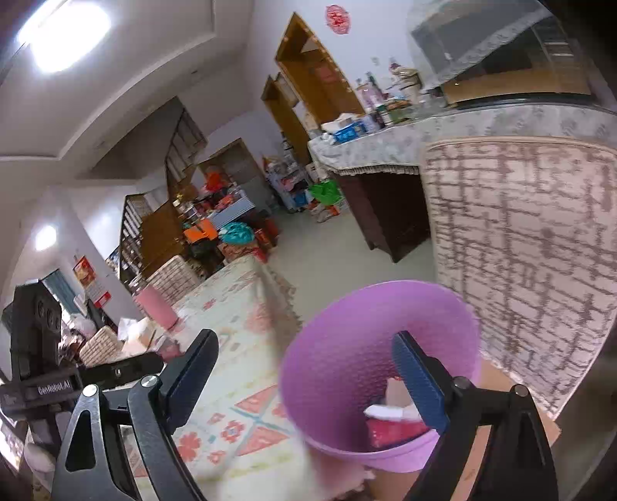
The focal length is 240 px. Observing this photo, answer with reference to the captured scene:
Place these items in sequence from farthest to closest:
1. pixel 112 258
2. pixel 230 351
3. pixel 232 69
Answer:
pixel 112 258, pixel 232 69, pixel 230 351

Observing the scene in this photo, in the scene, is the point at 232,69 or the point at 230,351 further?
the point at 232,69

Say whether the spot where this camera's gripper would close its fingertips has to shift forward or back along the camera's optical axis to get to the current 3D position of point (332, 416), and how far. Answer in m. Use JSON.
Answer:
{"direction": "forward", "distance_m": 0.104}

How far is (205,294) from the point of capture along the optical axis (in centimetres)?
69.7

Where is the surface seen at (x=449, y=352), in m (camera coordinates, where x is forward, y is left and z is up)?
(0.253, -0.190, -0.112)

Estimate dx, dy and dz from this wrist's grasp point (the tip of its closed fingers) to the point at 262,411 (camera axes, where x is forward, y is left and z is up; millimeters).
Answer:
(108, 50, -133)

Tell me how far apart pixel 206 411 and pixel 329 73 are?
307.8cm

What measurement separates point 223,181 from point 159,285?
252.0 centimetres

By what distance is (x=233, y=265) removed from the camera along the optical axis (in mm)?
779

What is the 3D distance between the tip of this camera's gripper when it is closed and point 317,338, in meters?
0.173

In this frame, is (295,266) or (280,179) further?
(280,179)

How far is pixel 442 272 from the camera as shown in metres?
0.459

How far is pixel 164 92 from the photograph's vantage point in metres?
2.417

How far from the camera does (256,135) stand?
4.351 metres

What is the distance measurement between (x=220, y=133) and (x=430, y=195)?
5.042 metres

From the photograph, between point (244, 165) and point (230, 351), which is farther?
point (244, 165)

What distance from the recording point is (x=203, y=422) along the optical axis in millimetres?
257

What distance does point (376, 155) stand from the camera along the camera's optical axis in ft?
3.227

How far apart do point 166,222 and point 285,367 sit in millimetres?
4312

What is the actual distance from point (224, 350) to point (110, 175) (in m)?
5.219

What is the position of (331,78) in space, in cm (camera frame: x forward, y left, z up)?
(210.7, -31.4, 218.3)

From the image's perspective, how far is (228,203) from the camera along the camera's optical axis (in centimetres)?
296.5

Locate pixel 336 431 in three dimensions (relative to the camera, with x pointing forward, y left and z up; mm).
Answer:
(210, -35, -179)

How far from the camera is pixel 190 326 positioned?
553mm

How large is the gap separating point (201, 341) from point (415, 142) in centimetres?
89.0

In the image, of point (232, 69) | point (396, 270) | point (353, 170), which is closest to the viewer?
point (353, 170)

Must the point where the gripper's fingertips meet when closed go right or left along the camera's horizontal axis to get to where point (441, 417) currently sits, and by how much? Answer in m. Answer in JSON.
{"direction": "right", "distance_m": 0.045}
